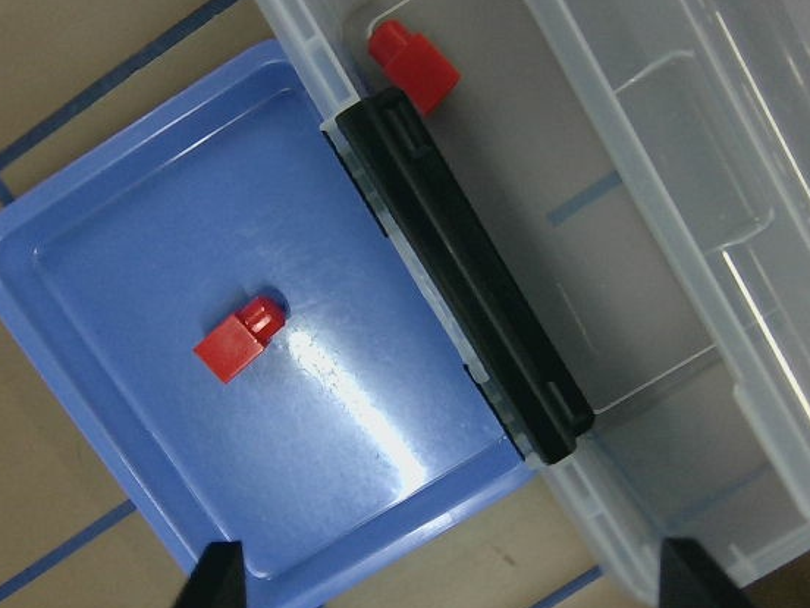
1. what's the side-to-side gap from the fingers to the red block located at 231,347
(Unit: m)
Left by 0.123 m.
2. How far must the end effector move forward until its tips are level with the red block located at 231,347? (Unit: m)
0.277 m.
